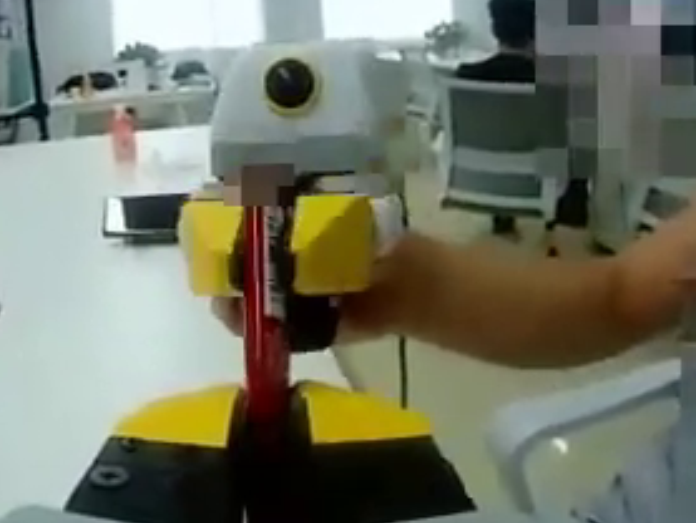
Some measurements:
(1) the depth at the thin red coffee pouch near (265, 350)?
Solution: 11.5 centimetres
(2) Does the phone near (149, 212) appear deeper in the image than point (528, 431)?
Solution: yes
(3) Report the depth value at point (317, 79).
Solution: 22.5 centimetres
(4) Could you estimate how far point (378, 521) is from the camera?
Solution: 7.2 centimetres
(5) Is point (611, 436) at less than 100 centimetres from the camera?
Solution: yes
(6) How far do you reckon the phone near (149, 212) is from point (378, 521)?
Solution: 82.8 centimetres
